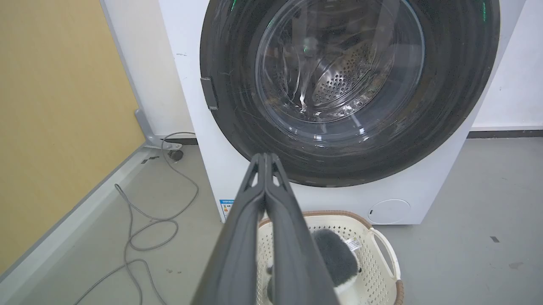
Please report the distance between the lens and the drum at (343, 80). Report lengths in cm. 44.0 cm.
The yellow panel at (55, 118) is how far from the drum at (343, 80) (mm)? 915 mm.
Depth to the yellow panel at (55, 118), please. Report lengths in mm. 673 mm.
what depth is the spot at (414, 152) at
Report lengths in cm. 42.0 cm.
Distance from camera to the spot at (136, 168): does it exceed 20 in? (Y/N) Y.
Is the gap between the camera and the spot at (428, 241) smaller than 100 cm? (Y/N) Y.
